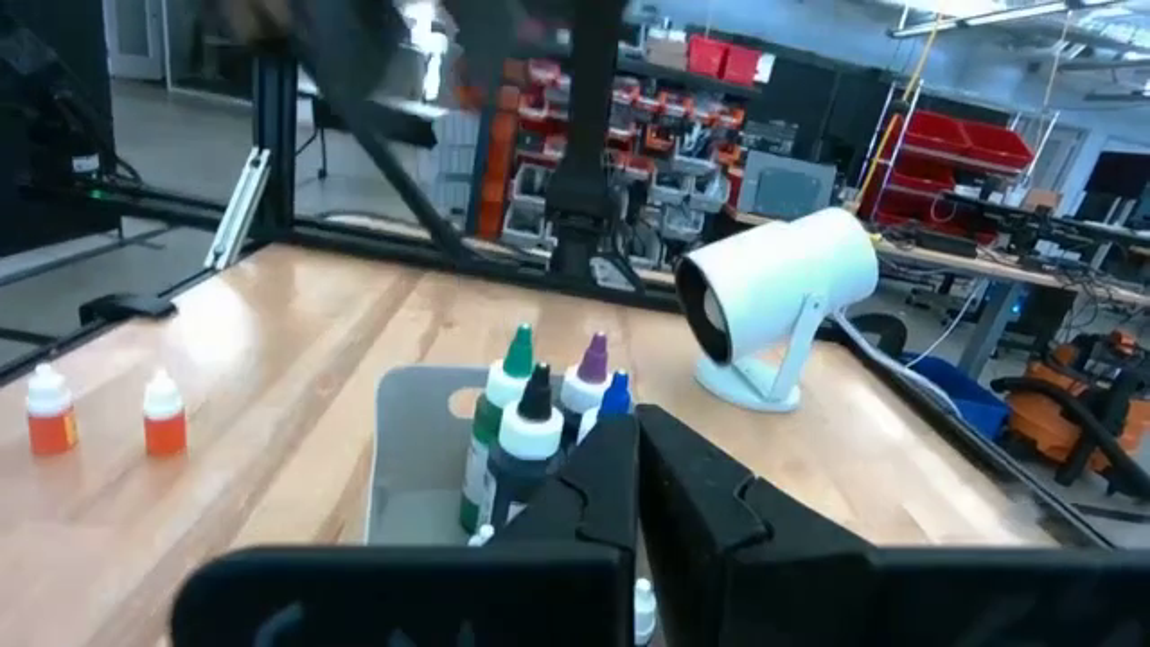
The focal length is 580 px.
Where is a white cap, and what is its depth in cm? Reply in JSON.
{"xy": [49, 396], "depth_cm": 30.4}
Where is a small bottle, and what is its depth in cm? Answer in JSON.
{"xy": [166, 421], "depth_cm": 32.0}
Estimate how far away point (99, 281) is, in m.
2.277
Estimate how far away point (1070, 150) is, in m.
3.921
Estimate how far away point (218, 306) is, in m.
0.506
